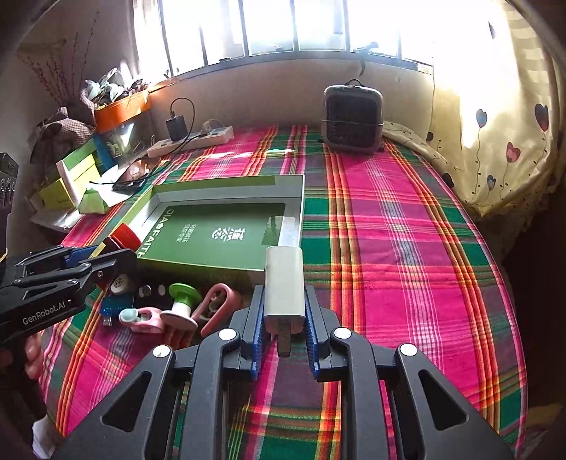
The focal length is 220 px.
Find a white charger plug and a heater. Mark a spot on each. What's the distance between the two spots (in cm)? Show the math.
White charger plug: pixel (284, 283), depth ~ 10.3 cm
Heater: pixel (354, 120), depth ~ 34.4 cm
Gap in the image plane ~ 27.1 cm
Depth gap = 34.4 - 10.3 = 24.1 cm
Straight-line distance = sqrt(gap in the image plane**2 + depth gap**2) = sqrt(27.1**2 + 24.1**2) = 36.3 cm
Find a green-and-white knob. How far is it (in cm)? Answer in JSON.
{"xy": [182, 304], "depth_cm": 16.3}
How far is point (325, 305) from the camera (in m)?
0.18
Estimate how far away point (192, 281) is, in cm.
19.6
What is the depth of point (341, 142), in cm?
38.1
